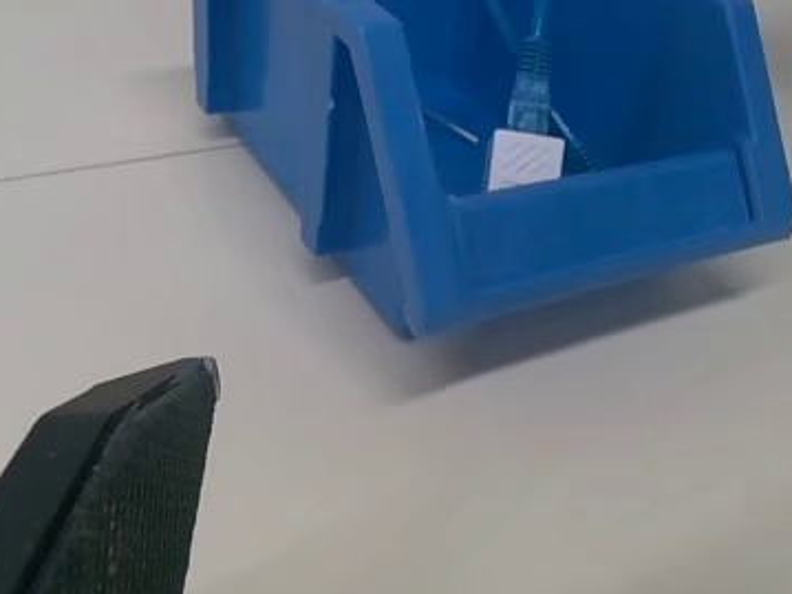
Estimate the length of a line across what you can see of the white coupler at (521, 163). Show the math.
Actual size ≈ 2.1 cm
Opposite edges: (488, 159), (560, 169)
Size in pixels = √((560 - 488)² + (169 - 159)²) = 73 px
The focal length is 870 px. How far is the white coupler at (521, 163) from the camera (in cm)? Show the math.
Depth = focal length · actual size / size in pixels = 870 · 2.1 / 73 = 25.0 cm
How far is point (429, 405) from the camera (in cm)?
20.9
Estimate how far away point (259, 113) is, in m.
0.27
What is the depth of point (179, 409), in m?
0.09
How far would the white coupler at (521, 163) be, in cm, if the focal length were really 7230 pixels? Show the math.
Depth = focal length · actual size / size in pixels = 7230 · 2.1 / 73 = 208.0 cm
